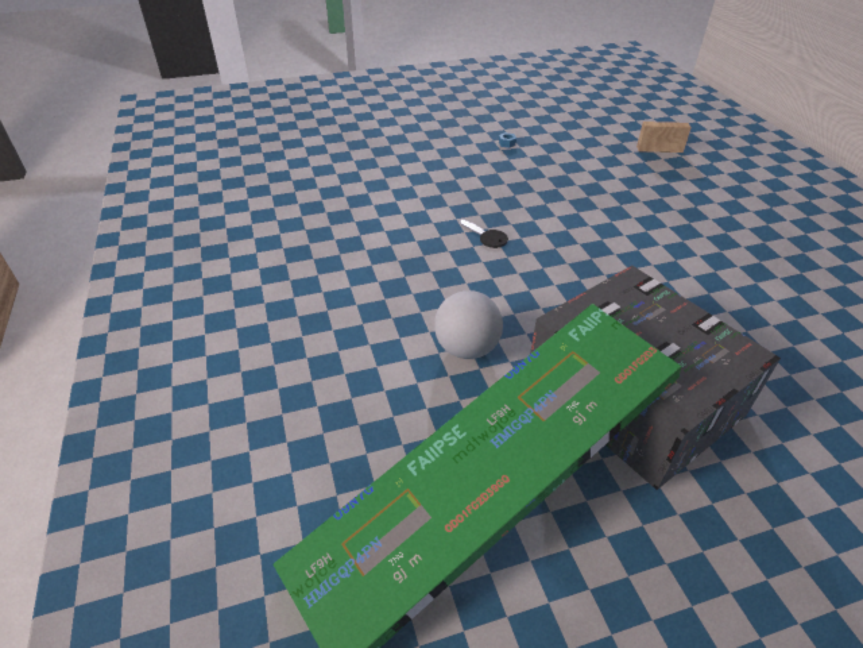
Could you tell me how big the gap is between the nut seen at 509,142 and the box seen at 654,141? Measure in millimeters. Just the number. 149
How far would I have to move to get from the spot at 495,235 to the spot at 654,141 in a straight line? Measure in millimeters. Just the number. 275
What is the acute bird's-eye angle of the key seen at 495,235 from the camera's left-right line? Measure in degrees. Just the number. 28
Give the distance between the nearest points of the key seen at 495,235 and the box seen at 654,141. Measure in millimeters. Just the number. 253
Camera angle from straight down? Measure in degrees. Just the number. 47
